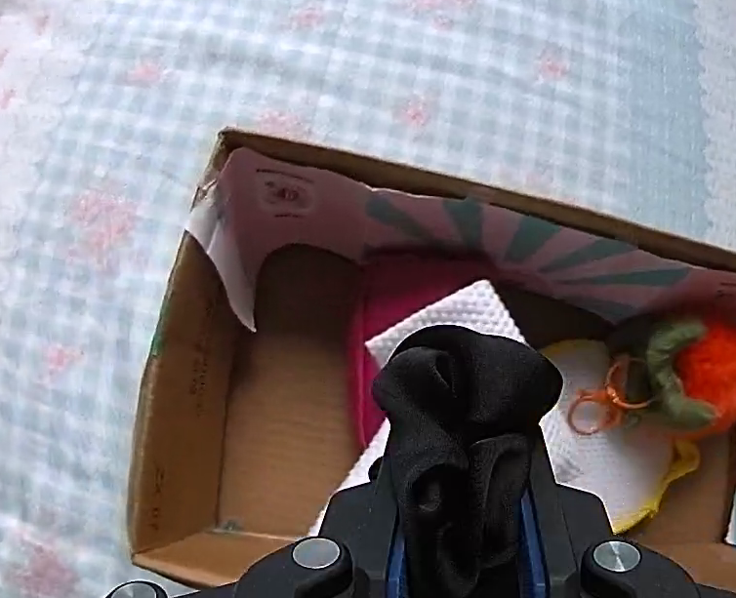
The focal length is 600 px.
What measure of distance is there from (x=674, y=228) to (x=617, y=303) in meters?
0.093

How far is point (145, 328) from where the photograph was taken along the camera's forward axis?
12.36 inches

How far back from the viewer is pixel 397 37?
0.360 meters

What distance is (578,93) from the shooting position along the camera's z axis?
1.180 feet

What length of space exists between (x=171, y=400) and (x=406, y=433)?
0.148 metres

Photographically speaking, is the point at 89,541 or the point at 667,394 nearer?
the point at 667,394

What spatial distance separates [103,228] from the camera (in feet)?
1.064

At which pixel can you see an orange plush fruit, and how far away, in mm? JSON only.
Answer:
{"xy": [719, 362], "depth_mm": 258}

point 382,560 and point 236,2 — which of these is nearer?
point 382,560

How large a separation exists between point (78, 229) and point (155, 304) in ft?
0.226

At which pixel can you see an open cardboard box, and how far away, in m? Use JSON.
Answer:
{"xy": [173, 415], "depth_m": 0.224}

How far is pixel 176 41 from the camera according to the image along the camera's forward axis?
1.152 feet

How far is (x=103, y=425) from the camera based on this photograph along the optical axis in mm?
301

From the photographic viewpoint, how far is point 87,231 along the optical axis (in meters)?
0.323

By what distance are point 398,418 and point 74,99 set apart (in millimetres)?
339

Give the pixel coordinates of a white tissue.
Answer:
(456,317)

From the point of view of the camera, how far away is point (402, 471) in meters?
0.097

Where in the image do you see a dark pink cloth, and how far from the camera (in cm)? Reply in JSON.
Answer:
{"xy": [403, 288], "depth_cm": 27.8}

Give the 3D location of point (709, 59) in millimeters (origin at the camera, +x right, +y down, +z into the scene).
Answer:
(250, -183, 374)

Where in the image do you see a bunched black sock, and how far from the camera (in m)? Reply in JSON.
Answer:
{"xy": [461, 433], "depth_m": 0.102}

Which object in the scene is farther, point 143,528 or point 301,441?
point 301,441

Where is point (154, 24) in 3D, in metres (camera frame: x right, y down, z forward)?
(-0.147, -0.178, 0.353)
